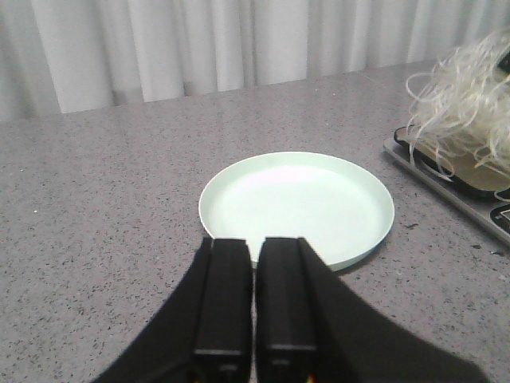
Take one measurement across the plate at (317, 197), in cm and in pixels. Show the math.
True span ≈ 17.9 cm
Edge pixels: (198, 205), (393, 214)
Span in the image = √((393 - 198)² + (214 - 205)²) = 195 px
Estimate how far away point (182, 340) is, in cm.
7.0
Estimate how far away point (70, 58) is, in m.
0.605
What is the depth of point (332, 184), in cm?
41.9
